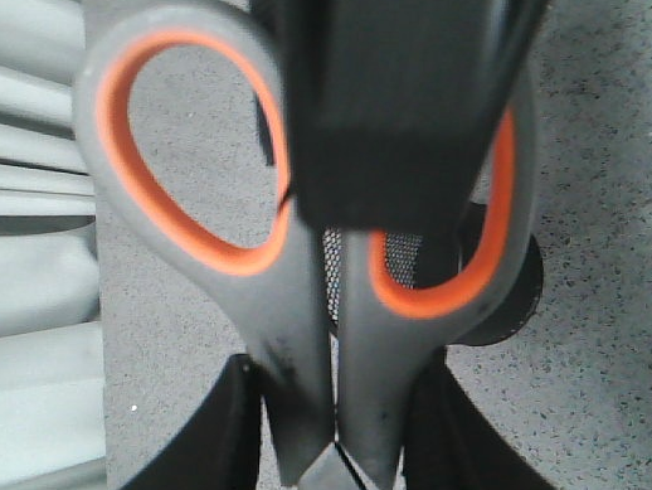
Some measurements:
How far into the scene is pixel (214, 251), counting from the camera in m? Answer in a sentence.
It's 0.100 m away.
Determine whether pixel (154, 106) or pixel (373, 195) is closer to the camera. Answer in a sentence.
That would be pixel (373, 195).
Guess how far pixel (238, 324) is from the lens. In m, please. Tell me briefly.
About 0.107 m from the camera.
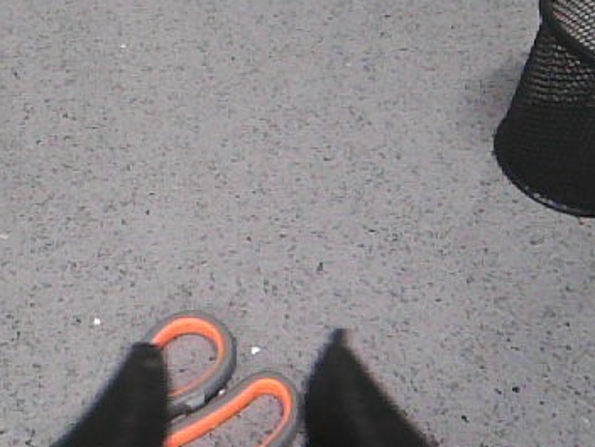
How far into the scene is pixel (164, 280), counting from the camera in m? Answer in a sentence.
It's 0.384 m away.
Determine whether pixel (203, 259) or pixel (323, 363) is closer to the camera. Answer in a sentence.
That would be pixel (323, 363).
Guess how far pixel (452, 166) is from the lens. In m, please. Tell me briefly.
About 0.442 m from the camera.
